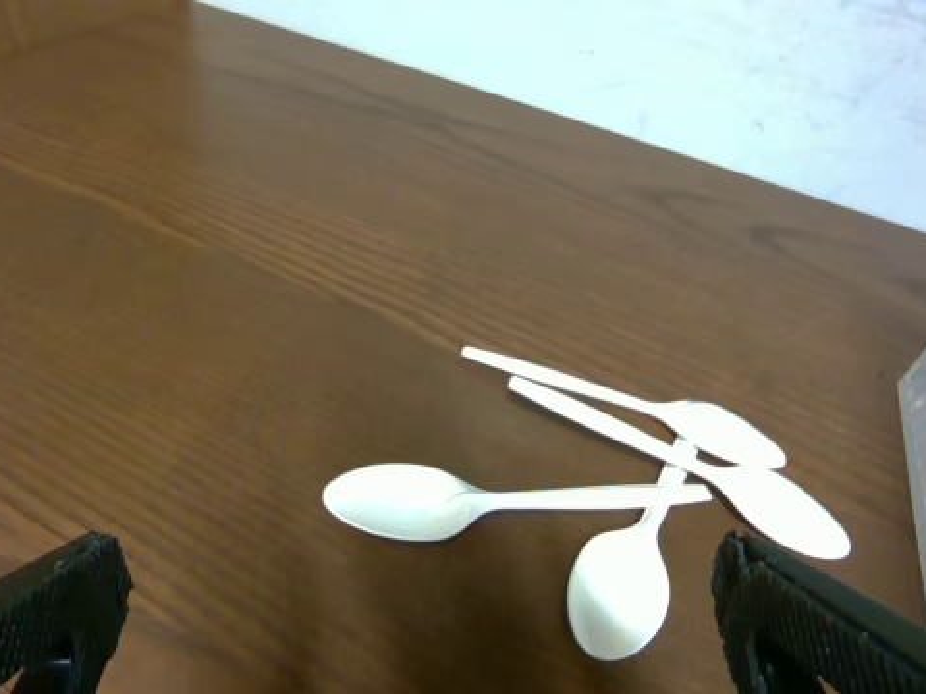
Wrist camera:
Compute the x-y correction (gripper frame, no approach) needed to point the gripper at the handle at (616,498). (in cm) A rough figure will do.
Shift 9 cm to the right and 10 cm down.
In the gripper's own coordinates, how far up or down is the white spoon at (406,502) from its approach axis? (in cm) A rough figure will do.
It's 9 cm down.
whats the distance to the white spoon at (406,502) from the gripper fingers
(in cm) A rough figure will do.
Roughly 16 cm.
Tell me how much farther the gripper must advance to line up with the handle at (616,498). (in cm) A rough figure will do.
The handle at (616,498): 14 cm.
